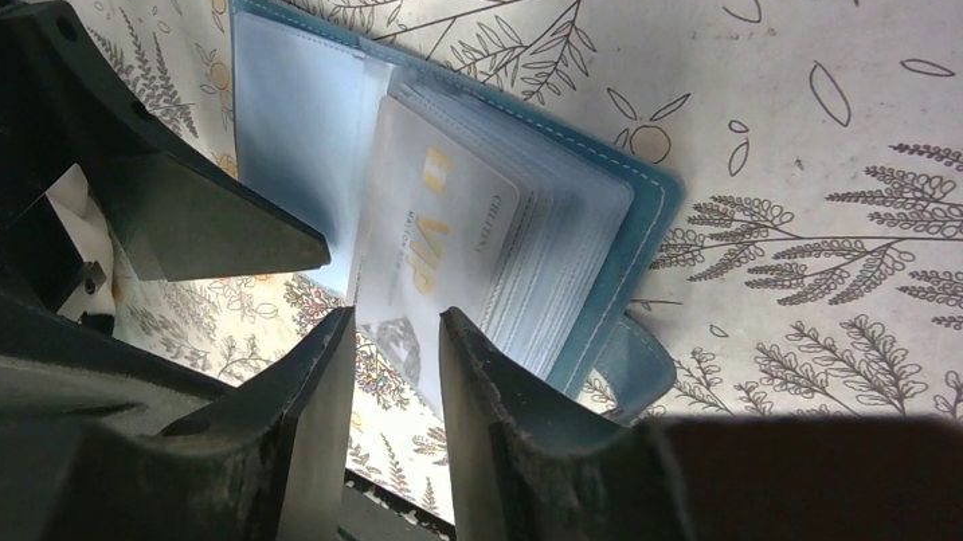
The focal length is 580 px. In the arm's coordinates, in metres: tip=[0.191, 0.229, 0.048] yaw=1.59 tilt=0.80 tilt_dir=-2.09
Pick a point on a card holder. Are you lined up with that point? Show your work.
Card holder: pixel (312, 70)
Going straight down, the gripper lands at: (451, 283)
Error right in the image ≈ -0.068 m
Error up in the image ≈ 0.048 m
Image right, in the arm's axes = (cos(yaw), sin(yaw)) = (cos(1.59), sin(1.59)) = (-0.019, 1.000)
Image up, in the arm's axes = (-sin(yaw), cos(yaw)) = (-1.000, -0.019)
Move = error right × image right + error up × image up = -0.068 × (-0.019, 1.000) + 0.048 × (-1.000, -0.019) = (-0.047, -0.069) m
Target = tip + move = (0.191, 0.229) + (-0.047, -0.069) = (0.144, 0.160) m
Distance to move = √((-0.047)² + (-0.069)²) = 0.083 m
Lined up (within 0.02 m)? 0.083 ≥ 0.02, so no
